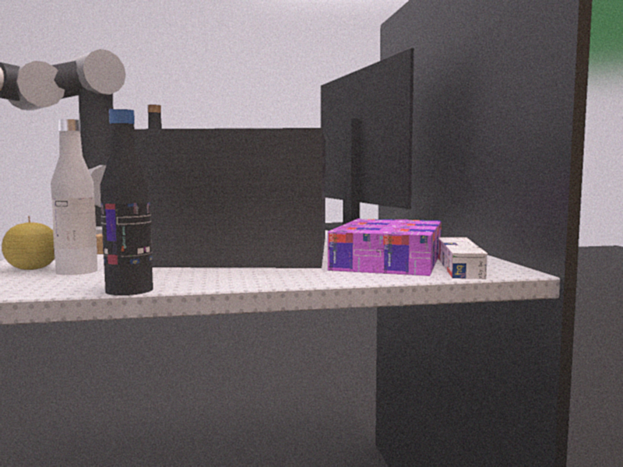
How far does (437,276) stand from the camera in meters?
0.798

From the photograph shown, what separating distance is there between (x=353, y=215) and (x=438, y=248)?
453 millimetres

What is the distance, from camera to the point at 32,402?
206.6 centimetres

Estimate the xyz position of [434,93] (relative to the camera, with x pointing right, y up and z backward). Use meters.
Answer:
(0.274, 0.310, -1.211)

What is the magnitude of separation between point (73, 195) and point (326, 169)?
0.893 m

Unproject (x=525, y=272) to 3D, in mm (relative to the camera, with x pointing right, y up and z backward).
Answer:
(323, -59, -826)

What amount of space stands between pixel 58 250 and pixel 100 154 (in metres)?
0.400

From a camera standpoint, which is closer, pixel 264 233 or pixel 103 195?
pixel 103 195

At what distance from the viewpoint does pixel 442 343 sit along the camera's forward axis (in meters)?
1.201

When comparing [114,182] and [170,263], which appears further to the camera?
[170,263]

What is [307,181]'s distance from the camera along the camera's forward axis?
0.850m

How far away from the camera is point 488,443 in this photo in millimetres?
1006

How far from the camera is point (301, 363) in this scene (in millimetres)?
2462

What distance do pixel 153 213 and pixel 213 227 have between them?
0.325 feet

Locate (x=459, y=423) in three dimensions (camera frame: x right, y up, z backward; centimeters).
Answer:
(30.5, -39.0, -112.4)

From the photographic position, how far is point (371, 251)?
32.34 inches

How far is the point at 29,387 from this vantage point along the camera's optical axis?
219.9 cm

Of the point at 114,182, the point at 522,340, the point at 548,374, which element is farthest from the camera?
the point at 522,340

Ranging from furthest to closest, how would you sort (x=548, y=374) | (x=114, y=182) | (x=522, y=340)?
(x=522, y=340), (x=548, y=374), (x=114, y=182)

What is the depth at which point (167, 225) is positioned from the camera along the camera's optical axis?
867 millimetres

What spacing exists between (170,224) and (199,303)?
213mm

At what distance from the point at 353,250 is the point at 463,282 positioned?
16.8cm

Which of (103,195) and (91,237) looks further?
(91,237)
